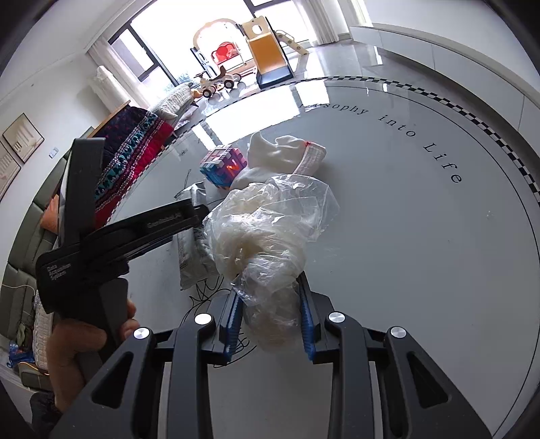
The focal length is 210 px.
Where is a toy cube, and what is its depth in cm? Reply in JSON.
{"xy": [222, 163], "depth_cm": 21.0}
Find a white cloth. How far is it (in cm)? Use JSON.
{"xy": [291, 154], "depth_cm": 18.5}
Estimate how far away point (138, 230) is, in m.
0.10
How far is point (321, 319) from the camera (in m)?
0.08
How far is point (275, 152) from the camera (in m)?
0.19
